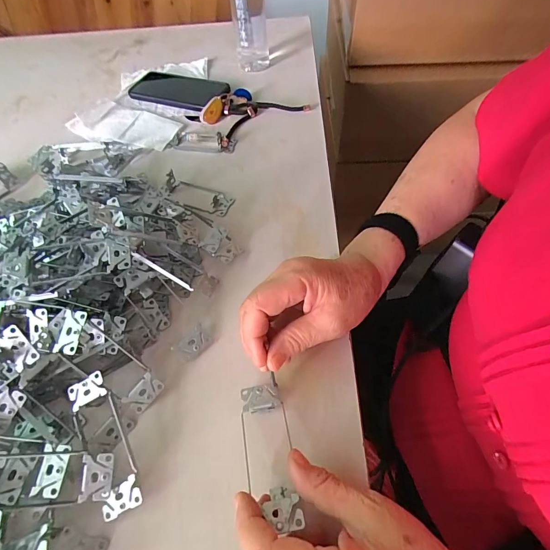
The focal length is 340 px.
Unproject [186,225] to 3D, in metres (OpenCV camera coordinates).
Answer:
(-0.097, -0.055, 0.374)

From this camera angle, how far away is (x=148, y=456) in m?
0.274

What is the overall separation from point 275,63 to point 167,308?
1.654 ft

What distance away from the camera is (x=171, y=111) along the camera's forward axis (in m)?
0.542

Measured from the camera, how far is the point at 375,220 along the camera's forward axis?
33.7 centimetres

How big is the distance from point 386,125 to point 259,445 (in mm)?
763

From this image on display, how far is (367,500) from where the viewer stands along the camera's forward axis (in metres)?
0.215

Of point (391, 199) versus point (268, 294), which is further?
point (391, 199)

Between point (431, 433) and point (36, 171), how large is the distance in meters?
0.576

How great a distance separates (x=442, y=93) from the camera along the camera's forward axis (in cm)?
73.4

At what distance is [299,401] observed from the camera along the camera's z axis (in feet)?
0.973

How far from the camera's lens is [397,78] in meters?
0.710

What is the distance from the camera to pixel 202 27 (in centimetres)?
68.0

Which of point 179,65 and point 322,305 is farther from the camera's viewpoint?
point 179,65

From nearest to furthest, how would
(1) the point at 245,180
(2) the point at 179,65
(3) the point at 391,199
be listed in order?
(3) the point at 391,199
(1) the point at 245,180
(2) the point at 179,65

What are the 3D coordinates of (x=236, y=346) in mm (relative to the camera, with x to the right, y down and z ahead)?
(-37, 68, 323)

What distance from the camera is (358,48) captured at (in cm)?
73.2

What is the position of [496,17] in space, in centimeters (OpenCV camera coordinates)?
(43.5, -50.6, 66.9)

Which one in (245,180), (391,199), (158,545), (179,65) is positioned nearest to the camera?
(158,545)

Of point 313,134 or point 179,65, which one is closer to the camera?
point 313,134

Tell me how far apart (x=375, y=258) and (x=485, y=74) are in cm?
65.0

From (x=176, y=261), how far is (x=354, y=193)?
701mm

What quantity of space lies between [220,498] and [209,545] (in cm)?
2.9
